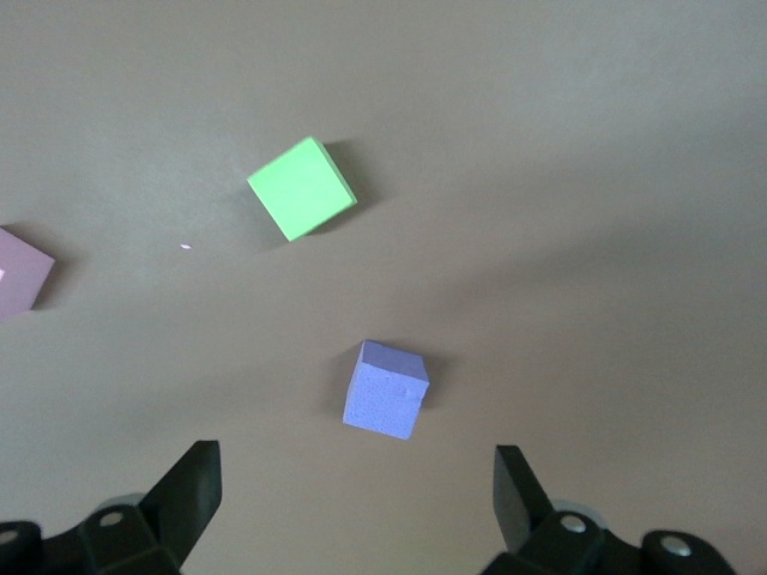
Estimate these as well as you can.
width across the purple block located at <390, 380> ... 6 cm
the green block located at <302, 188> width (real) ... 6 cm
the green block located at <302, 188> distance to camera ... 36 cm
distance from the purple block located at <390, 380> to the green block located at <302, 188> ... 17 cm
